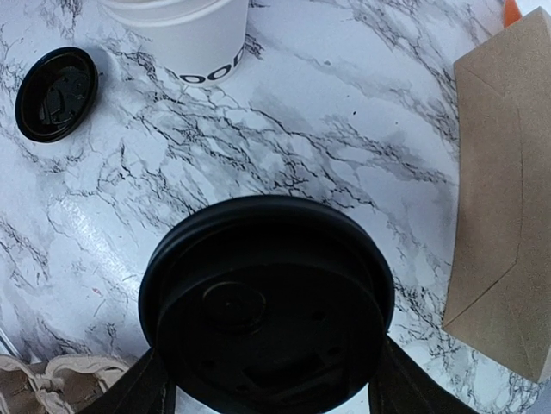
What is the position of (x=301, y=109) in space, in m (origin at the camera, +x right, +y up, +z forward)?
(0.026, 0.075, 0.226)

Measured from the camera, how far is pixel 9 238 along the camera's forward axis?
0.214 meters

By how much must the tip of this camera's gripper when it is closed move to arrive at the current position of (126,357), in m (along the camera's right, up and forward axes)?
(-0.125, -0.082, 0.123)

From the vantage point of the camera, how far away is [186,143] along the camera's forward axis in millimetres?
222

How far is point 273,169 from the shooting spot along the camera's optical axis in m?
0.225

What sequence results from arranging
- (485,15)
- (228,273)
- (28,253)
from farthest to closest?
(485,15) → (28,253) → (228,273)

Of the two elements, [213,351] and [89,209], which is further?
[89,209]

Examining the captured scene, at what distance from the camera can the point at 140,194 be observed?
0.723 ft

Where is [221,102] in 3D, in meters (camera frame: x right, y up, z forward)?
(-0.037, 0.081, 0.224)

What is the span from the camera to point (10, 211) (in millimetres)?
215

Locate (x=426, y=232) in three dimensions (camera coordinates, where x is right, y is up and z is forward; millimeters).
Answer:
(135, -24, 228)

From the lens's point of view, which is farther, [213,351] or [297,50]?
[297,50]

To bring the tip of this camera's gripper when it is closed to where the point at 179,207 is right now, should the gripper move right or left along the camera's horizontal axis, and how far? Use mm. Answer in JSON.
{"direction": "left", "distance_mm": 69}

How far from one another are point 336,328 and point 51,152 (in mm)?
270

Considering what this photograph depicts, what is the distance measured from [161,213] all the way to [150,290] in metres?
0.147

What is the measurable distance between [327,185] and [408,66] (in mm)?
138

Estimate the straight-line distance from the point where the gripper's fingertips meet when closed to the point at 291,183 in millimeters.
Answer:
149

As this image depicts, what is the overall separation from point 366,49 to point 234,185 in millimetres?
167

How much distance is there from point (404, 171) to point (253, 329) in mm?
201

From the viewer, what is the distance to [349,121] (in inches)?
8.96

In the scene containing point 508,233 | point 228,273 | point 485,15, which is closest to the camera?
point 228,273

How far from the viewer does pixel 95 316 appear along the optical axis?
21.6 cm

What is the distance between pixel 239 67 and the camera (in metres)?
0.225

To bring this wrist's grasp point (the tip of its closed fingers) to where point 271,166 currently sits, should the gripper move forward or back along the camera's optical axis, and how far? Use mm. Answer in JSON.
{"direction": "forward", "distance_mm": 131}

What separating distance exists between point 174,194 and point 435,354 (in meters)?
0.275

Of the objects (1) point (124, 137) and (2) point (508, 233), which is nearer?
(2) point (508, 233)

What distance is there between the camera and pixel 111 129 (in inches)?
8.68
